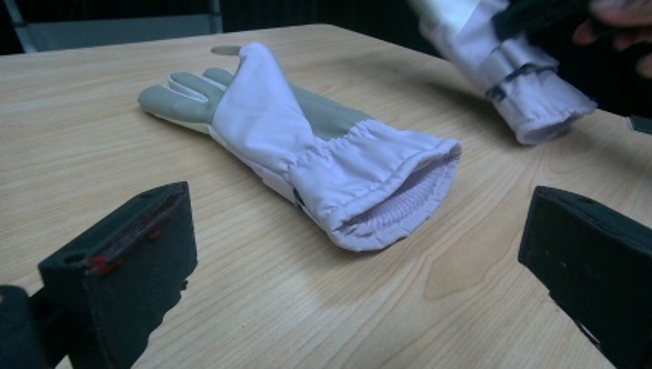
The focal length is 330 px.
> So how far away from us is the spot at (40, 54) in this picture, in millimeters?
About 373 millimeters.
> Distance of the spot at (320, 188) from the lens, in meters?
I'd estimate 0.164 meters.
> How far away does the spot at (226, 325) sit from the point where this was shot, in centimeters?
13.5 centimeters from the camera.
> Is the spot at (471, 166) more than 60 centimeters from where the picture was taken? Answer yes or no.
no
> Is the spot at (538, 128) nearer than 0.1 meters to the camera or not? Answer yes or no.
no
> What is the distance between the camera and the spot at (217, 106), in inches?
Somewhere near 9.0 inches.
